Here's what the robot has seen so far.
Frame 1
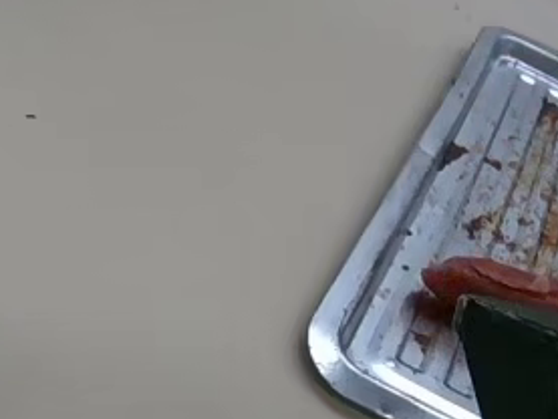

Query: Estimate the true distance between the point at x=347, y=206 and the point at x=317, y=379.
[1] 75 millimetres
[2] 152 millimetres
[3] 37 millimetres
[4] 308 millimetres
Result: [1] 75 millimetres
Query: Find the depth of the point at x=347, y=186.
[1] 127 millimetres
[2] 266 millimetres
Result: [2] 266 millimetres
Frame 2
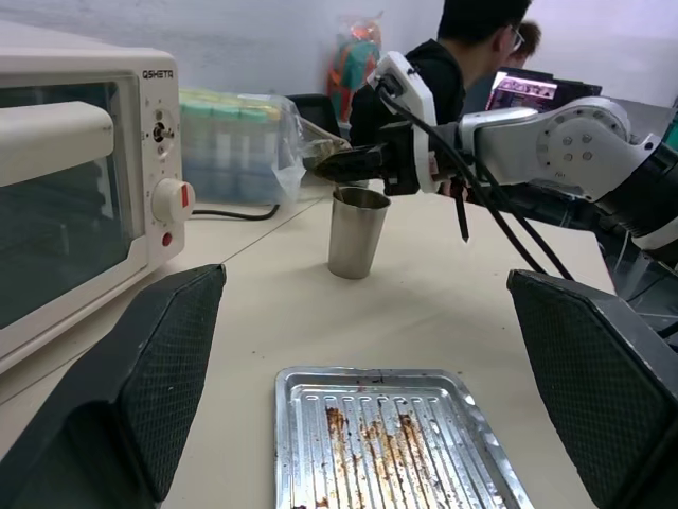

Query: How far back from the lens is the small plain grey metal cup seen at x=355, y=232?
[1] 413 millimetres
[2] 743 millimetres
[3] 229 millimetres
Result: [1] 413 millimetres
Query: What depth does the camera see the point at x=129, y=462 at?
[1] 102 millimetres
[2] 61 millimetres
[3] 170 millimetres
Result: [2] 61 millimetres
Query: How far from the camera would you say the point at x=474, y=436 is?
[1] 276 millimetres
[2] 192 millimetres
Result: [1] 276 millimetres
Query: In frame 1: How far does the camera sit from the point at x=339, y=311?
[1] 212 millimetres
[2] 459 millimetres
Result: [1] 212 millimetres
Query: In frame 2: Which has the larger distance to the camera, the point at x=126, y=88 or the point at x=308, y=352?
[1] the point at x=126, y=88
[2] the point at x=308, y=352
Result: [2] the point at x=308, y=352
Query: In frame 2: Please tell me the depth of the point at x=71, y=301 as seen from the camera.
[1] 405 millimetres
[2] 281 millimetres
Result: [2] 281 millimetres
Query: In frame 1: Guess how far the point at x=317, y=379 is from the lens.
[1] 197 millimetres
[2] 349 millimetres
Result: [1] 197 millimetres
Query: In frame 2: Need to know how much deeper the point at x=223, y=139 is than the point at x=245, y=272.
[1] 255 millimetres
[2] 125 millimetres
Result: [2] 125 millimetres
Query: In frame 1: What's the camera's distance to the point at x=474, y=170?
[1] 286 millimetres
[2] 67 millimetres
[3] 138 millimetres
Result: [1] 286 millimetres
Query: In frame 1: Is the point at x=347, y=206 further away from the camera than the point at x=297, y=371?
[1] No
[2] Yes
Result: [2] Yes
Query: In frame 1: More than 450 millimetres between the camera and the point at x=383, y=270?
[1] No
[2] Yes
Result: [1] No
